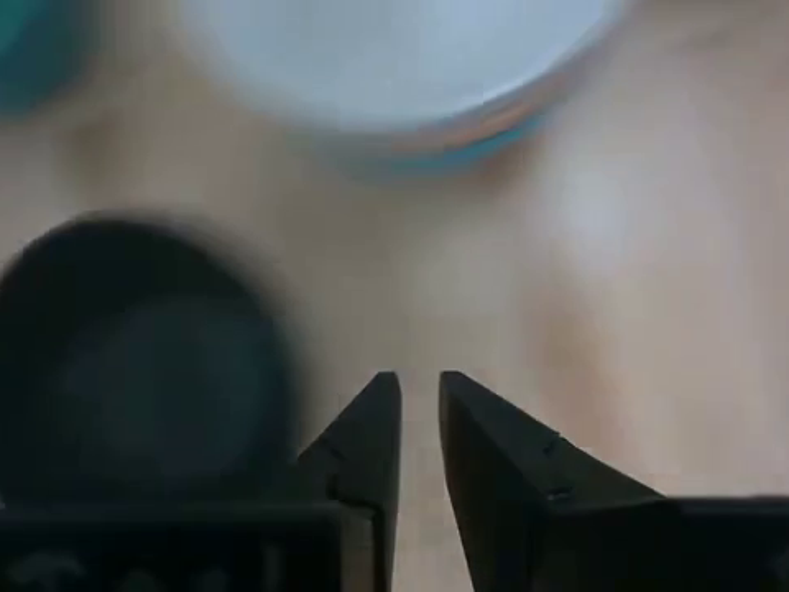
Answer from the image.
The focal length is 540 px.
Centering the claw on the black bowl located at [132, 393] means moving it 5.0in left and 3.2in down.
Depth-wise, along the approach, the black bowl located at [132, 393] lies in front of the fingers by 5.3in.
